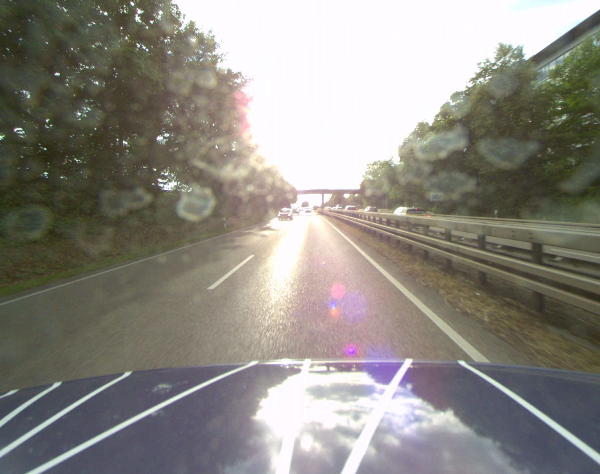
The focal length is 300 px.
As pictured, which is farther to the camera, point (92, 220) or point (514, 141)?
point (514, 141)

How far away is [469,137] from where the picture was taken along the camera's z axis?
2898 centimetres

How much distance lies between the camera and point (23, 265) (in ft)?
33.4

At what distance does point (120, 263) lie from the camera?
10785mm

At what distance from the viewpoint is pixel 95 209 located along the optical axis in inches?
614

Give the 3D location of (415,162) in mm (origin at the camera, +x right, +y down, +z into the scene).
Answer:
(14176, -9152, 35532)

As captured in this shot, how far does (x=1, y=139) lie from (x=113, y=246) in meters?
6.02

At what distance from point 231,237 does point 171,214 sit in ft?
26.1

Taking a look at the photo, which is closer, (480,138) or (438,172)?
(480,138)

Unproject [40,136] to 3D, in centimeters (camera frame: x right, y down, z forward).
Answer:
(-1021, -400, 1178)

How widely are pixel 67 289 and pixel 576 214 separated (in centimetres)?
2571

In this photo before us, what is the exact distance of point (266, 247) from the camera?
41.8 feet

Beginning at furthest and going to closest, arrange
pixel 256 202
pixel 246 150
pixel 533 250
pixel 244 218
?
pixel 256 202 → pixel 244 218 → pixel 246 150 → pixel 533 250

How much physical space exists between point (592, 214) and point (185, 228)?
87.7ft

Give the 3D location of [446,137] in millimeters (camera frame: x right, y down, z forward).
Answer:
(13725, -9305, 26858)

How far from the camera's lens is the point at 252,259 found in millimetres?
10110

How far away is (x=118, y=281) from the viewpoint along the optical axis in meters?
7.71

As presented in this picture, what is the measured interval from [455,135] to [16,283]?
31.1 meters

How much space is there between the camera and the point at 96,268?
10374 millimetres

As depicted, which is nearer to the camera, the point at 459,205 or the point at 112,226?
the point at 112,226

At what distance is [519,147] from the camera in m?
21.8

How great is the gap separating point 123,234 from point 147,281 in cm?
1065

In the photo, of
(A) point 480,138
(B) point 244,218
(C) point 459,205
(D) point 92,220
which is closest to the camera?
(D) point 92,220
